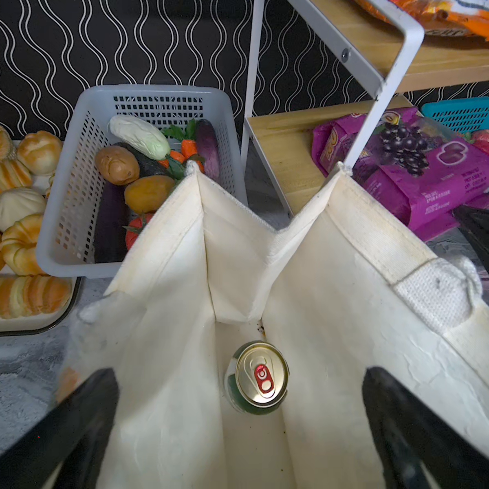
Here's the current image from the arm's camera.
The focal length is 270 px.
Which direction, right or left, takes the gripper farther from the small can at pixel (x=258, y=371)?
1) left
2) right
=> 1
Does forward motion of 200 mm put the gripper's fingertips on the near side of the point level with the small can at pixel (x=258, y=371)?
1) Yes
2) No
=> 2
